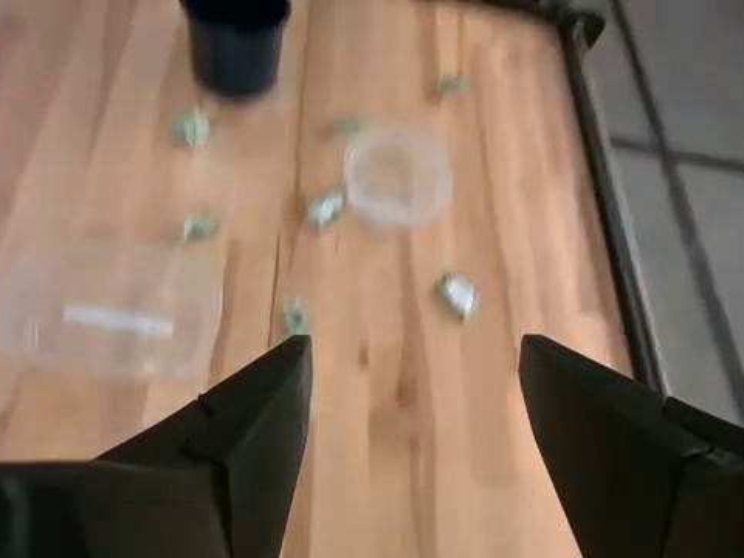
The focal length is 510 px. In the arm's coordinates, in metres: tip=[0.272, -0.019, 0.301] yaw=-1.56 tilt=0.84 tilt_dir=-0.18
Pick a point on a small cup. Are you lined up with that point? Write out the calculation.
Small cup: pixel (233, 59)
Going straight down, the gripper lands at: (307, 482)
Offset right in the image ≈ -0.098 m
Offset up in the image ≈ 0.358 m
Image right, in the arm's axes = (cos(yaw), sin(yaw)) = (cos(-1.56), sin(-1.56)) = (0.011, -1.000)
Image up, in the arm's axes = (-sin(yaw), cos(yaw)) = (1.000, 0.011)
Move = offset right × image right + offset up × image up = -0.098 × (0.011, -1.000) + 0.358 × (1.000, 0.011) = (0.357, 0.102) m
Goal = tip + move = (0.272, -0.019) + (0.357, 0.102) = (0.629, 0.083) m
Distance to move = √(0.357² + 0.102²) = 0.371 m
Lined up (within 0.02 m)? 0.371 ≥ 0.02, so no
